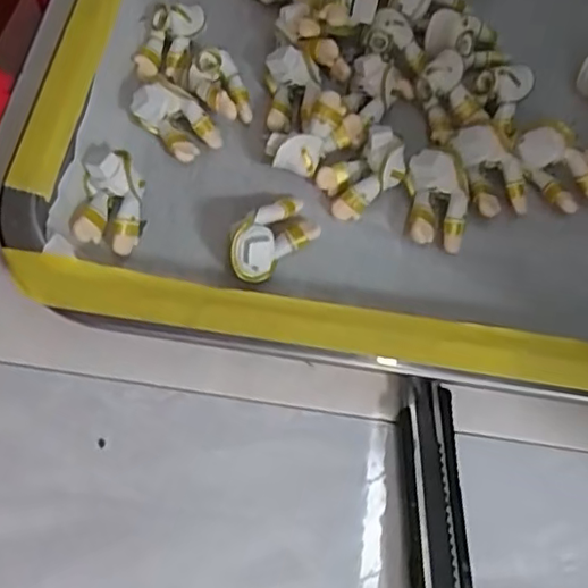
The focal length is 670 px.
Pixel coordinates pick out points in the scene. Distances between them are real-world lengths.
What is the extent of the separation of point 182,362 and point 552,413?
0.107 meters

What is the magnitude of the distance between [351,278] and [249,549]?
3.27 inches

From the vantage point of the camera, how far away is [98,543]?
0.183 metres

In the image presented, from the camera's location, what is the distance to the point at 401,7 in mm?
233

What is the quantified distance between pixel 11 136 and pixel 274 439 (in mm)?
137

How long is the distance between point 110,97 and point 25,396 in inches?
4.02

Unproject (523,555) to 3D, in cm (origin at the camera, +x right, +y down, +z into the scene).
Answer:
(6.1, 6.9, 18.7)

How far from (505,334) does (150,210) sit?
11.7cm

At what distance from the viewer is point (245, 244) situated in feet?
0.646

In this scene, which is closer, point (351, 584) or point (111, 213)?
point (351, 584)

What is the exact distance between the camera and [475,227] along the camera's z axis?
0.217 metres

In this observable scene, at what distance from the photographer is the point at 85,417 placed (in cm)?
19.4

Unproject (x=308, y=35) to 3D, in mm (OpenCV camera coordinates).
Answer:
(5, -88, 223)

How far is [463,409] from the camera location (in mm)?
196

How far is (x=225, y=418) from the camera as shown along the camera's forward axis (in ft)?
0.645

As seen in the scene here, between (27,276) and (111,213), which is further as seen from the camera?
(111,213)

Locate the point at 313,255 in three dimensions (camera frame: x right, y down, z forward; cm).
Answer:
(0.6, -1.2, 21.3)

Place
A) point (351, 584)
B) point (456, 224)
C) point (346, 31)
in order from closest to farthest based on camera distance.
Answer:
point (351, 584)
point (456, 224)
point (346, 31)

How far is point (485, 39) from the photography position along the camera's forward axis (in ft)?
0.785

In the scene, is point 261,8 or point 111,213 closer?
point 111,213

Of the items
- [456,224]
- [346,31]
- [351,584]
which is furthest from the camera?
[346,31]

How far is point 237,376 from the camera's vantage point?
20.0cm
